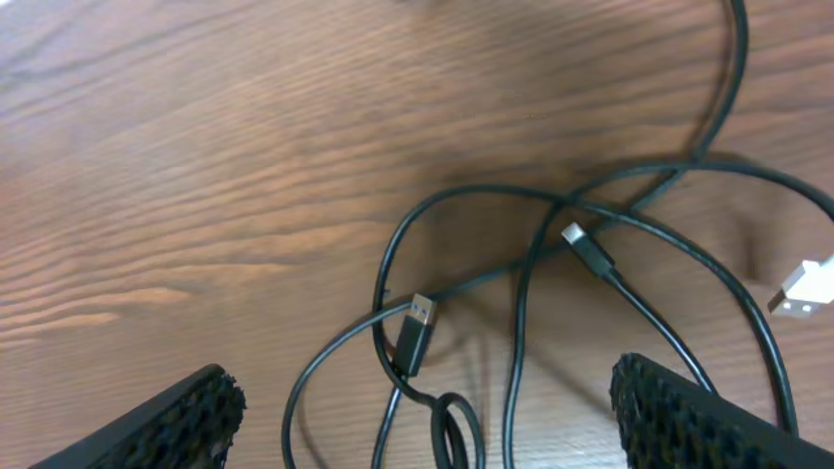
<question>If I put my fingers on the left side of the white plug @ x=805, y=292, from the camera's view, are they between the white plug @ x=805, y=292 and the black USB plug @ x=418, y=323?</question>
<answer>Yes.</answer>
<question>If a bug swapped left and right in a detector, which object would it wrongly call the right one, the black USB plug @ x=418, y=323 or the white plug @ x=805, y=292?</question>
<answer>The black USB plug.</answer>
